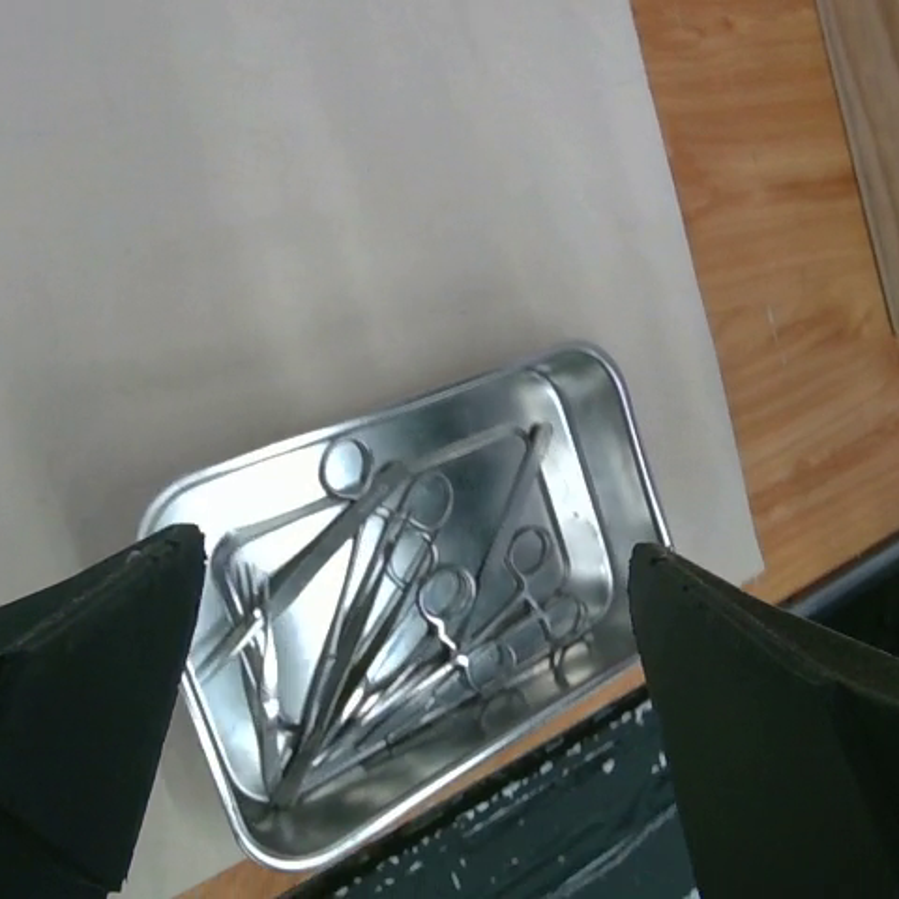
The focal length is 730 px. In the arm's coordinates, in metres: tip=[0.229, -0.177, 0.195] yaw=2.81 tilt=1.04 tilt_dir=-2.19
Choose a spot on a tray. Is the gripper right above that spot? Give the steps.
Tray: at (594, 504)
Where the gripper would land: (231, 534)
Offset right in the picture ≈ 0.195 m
Offset up in the picture ≈ 0.020 m
Picture right, in the arm's axes = (cos(yaw), sin(yaw)) = (cos(2.81), sin(2.81)) = (-0.946, 0.326)
Picture up, in the arm's axes = (-sin(yaw), cos(yaw)) = (-0.326, -0.946)
Move = offset right * picture right + offset up * picture up = 0.195 * (-0.946, 0.326) + 0.020 * (-0.326, -0.946) = (-0.191, 0.045) m
New position = tip + move = (0.229, -0.177) + (-0.191, 0.045) = (0.038, -0.132) m
Length of the move = sqrt((-0.191)^2 + 0.045^2) = 0.196 m
Lined up (within 0.02 m)? 0.196 >= 0.02, so no
